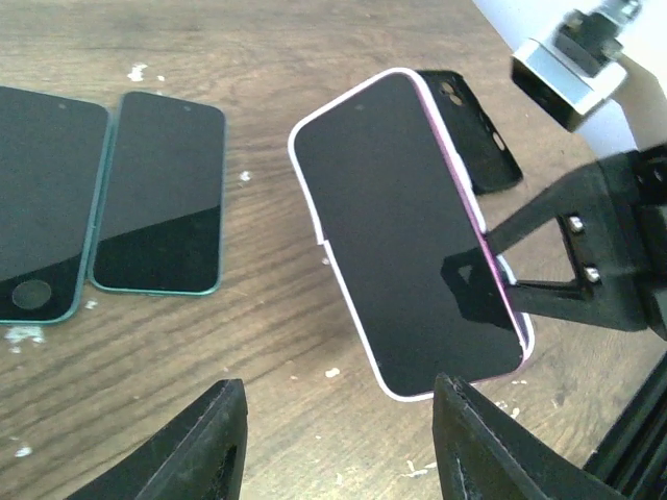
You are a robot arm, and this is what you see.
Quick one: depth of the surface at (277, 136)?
The estimated depth of the surface at (277, 136) from the camera is 327 mm.
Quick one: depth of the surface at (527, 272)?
The estimated depth of the surface at (527, 272) from the camera is 373 mm.
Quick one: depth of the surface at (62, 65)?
The estimated depth of the surface at (62, 65) from the camera is 279 mm.
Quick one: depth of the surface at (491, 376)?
The estimated depth of the surface at (491, 376) from the camera is 182 mm.
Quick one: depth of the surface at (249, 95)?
The estimated depth of the surface at (249, 95) from the camera is 335 mm.
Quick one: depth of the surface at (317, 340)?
The estimated depth of the surface at (317, 340) from the camera is 265 mm.
